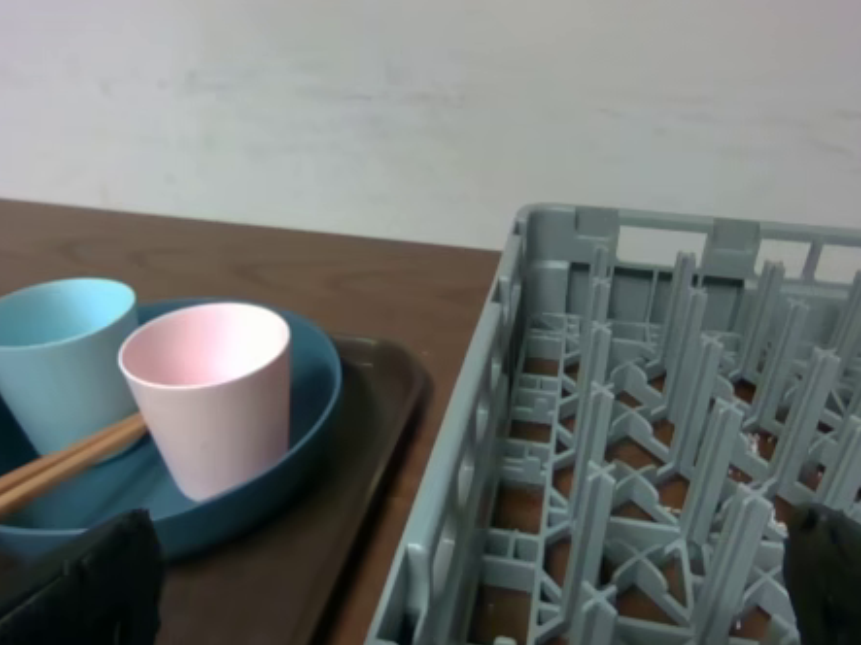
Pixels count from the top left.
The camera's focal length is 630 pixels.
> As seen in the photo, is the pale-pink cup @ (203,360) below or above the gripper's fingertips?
above
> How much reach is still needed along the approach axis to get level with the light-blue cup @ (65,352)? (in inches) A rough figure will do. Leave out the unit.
7
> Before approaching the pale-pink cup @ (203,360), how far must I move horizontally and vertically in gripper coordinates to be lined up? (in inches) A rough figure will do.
left 5; down 3
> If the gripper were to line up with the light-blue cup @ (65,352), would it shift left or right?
left
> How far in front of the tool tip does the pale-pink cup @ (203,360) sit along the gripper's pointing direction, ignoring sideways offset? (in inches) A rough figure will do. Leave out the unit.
8
